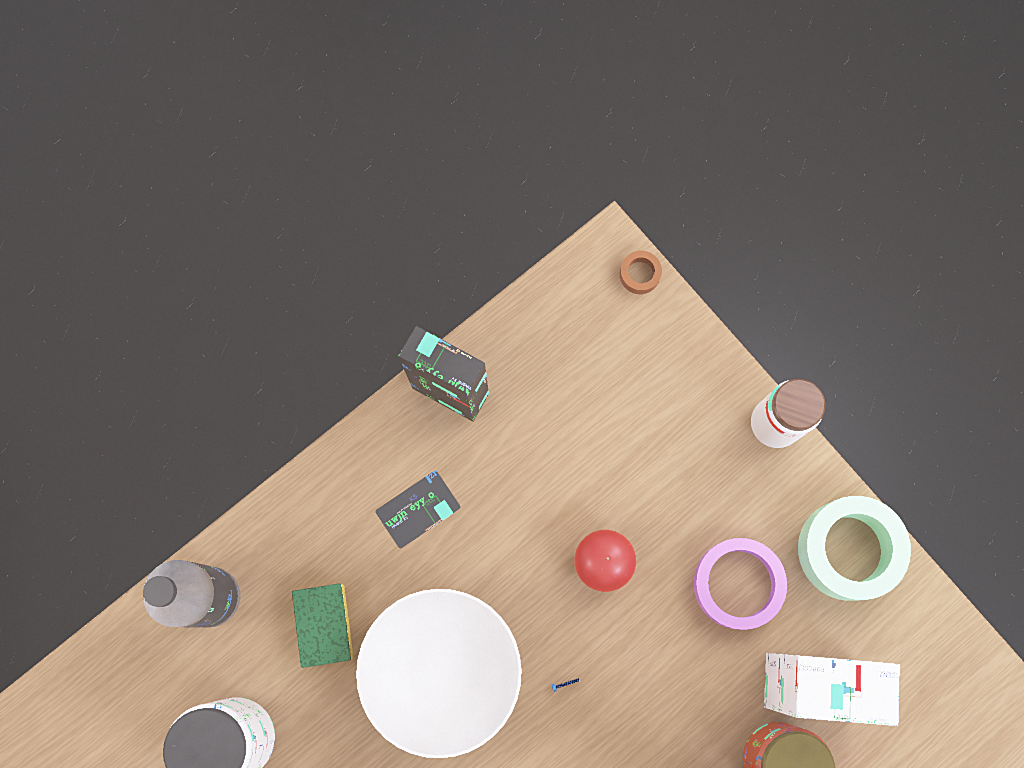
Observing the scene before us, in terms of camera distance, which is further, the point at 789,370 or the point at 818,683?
the point at 789,370

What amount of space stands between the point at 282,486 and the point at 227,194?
1212mm

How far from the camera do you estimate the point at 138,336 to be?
248.0 cm

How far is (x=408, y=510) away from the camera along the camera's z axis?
146.7cm

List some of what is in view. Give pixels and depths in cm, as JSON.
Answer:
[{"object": "bottle", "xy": [190, 594], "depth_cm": 127.8}, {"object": "box", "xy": [445, 373], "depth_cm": 131.2}]

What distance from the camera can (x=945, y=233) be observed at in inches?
98.82

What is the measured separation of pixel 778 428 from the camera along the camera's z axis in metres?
1.375

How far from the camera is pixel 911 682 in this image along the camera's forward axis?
1427mm

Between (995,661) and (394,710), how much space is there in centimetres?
68.1

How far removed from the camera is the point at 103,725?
56.03 inches

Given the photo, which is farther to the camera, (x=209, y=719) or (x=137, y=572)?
(x=137, y=572)

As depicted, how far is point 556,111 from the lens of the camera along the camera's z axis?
8.413 feet

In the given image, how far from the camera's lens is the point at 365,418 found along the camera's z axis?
4.884 ft

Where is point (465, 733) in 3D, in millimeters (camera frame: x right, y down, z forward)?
(-51, 385, 1391)

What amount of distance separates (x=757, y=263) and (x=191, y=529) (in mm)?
1217

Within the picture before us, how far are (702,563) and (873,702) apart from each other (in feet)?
0.827

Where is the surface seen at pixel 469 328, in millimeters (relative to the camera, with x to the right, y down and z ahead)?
(-51, -66, 1509)

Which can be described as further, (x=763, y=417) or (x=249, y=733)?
(x=763, y=417)
